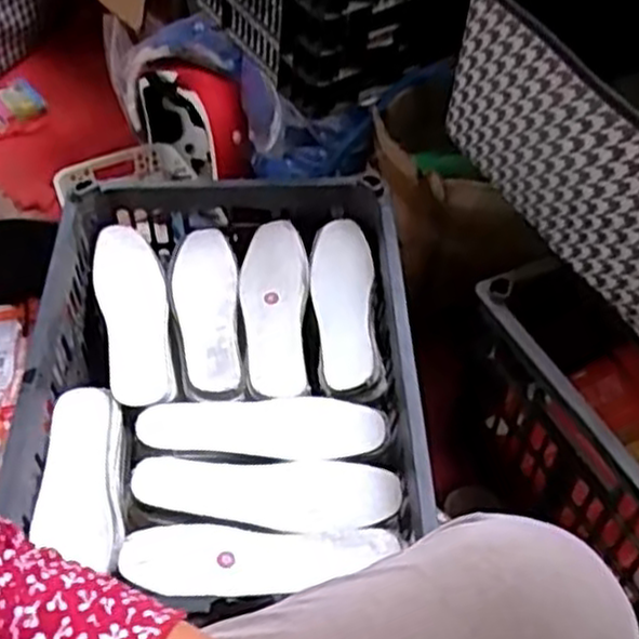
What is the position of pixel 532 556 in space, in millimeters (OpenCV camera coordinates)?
(107, 119, 403)

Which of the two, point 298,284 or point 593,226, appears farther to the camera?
point 298,284

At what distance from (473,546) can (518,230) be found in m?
0.55

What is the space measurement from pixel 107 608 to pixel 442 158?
2.705 feet

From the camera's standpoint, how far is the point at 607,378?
3.147 ft

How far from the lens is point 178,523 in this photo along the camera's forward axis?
650 mm

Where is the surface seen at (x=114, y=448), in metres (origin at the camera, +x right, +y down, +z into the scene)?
(-0.187, 0.117, 0.722)

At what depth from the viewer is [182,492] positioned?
687 millimetres

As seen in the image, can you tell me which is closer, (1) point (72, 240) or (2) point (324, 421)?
(2) point (324, 421)

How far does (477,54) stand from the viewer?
2.619ft

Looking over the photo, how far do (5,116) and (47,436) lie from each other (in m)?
0.95

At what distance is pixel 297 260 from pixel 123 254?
7.55 inches

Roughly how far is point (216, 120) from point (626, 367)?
640 mm

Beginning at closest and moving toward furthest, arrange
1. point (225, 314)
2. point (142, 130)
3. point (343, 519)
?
point (343, 519) < point (225, 314) < point (142, 130)

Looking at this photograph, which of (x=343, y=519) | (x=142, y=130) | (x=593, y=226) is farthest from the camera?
(x=142, y=130)

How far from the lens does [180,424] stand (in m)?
0.74

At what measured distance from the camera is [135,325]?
899mm

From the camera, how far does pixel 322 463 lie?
2.321 feet

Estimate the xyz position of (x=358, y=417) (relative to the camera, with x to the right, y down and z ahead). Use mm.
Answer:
(36, 91, 744)

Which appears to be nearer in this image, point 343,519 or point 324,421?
point 343,519

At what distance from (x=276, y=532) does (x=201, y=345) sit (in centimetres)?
22.8

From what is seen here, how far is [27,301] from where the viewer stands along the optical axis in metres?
1.04

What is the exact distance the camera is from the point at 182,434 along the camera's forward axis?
2.405 feet
